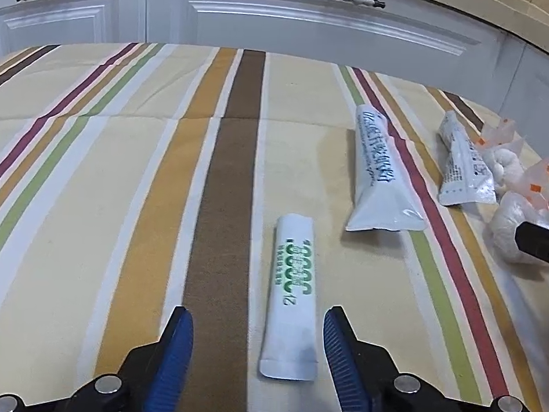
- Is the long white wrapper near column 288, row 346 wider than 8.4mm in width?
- yep
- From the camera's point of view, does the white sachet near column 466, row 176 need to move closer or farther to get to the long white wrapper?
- closer
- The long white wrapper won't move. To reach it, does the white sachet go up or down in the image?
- down
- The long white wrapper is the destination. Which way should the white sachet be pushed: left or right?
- left
